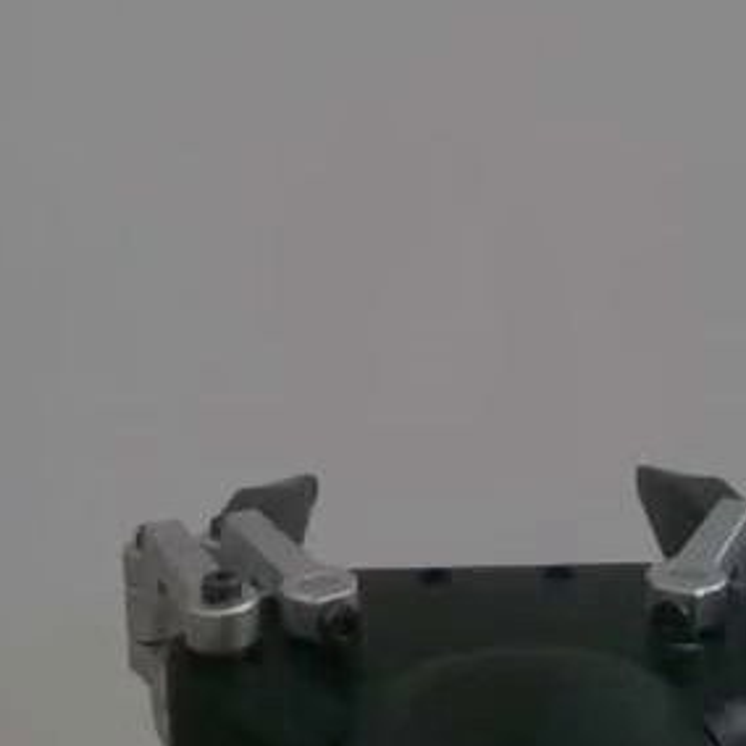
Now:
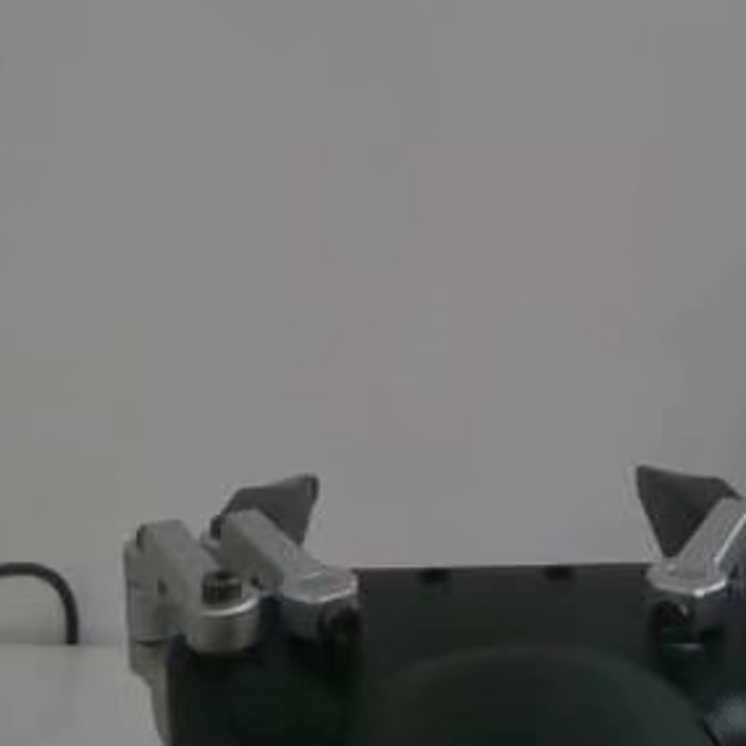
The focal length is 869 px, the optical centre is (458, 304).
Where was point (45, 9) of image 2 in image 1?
[159, 238]
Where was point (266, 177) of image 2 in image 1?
[383, 415]
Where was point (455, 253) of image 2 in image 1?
[598, 501]
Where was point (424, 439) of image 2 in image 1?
hidden
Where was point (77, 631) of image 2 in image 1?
out of view
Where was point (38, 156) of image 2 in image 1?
[144, 393]
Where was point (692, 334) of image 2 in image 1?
out of view
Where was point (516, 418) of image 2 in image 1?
hidden
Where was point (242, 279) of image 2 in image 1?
[355, 531]
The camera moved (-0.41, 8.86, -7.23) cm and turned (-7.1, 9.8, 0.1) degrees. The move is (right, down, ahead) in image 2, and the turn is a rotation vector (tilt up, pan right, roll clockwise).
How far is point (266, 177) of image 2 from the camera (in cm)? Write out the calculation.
Match in image 1: (383, 415)
Lens distortion: small
Without the rotation = (383, 415) rotated by (7.1, -9.8, -0.1) degrees = (231, 308)
Disparity in y = 308 - 177 = 131 px
Pixels from centre = 308 - 304 = 4 px
Depth = (focal length × move down - pixels from centre × move ahead) / disparity = (869 × 8.86 - 4 × (-7.23)) / 131 = (7699.34 - (-28.92)) / 131 = 7728.26 / 131 = 59.0 cm
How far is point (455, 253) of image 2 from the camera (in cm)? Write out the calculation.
Match in image 1: (598, 501)
Lens distortion: small
Without the rotation = (598, 501) rotated by (7.1, -9.8, -0.1) degrees = (447, 388)
Disparity in y = 388 - 253 = 135 px
Pixels from centre = 388 - 304 = 84 px
Depth = (focal length × move down - pixels from centre × move ahead) / disparity = (869 × 8.86 - 84 × (-7.23)) / 135 = (7699.34 - (-607.32)) / 135 = 8306.66 / 135 = 61.5 cm
